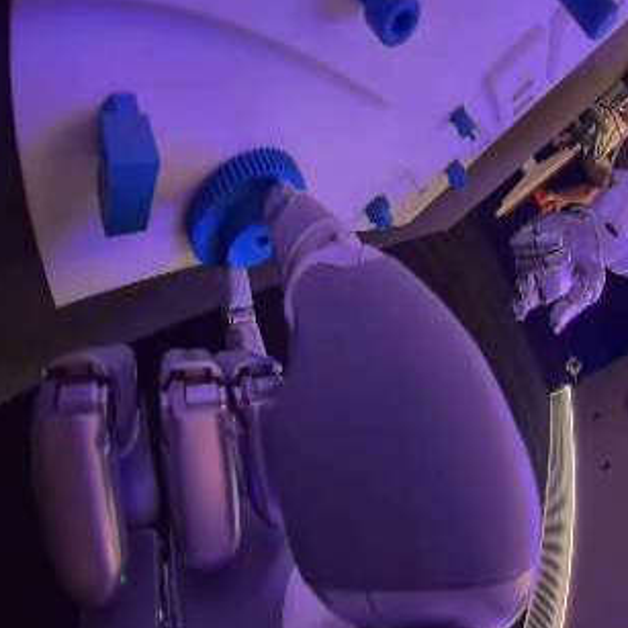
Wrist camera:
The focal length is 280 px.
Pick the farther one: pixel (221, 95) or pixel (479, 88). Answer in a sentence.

Pixel (479, 88) is further.

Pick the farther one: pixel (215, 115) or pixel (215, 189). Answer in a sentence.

Pixel (215, 189) is further.

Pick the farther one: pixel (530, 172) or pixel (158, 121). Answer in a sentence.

Pixel (530, 172) is further.

